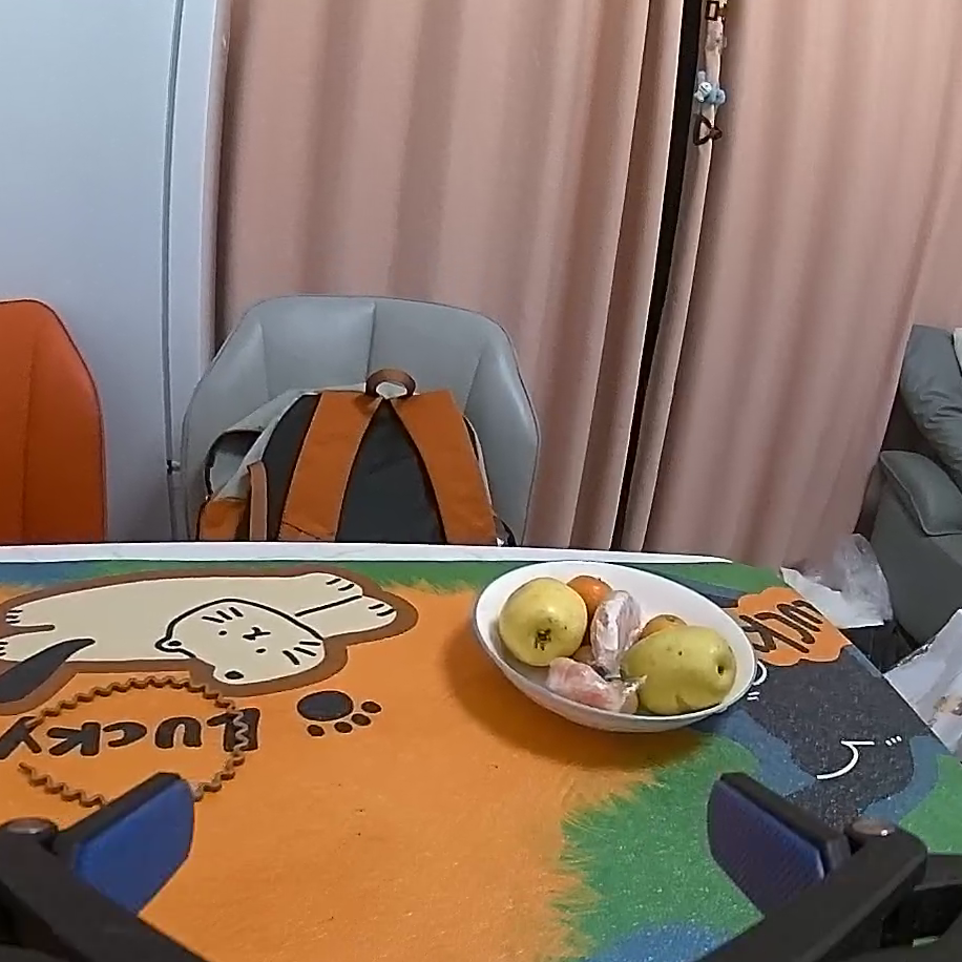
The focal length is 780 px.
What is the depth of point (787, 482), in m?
2.03
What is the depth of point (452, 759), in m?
0.48
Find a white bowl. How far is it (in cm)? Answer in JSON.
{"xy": [663, 597], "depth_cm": 62.2}
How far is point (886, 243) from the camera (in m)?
1.73
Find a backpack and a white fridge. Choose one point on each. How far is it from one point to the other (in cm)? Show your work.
Backpack: at (354, 463), depth ≈ 93.9 cm
White fridge: at (56, 127), depth ≈ 92.3 cm
Difference in the image plane ≈ 73.5 cm
Depth difference = 93.9 − 92.3 = 1.6 cm
Straight-line distance = √(difference in the image plane² + depth difference²) = √(73.5² + 1.6²) = 73.5 cm
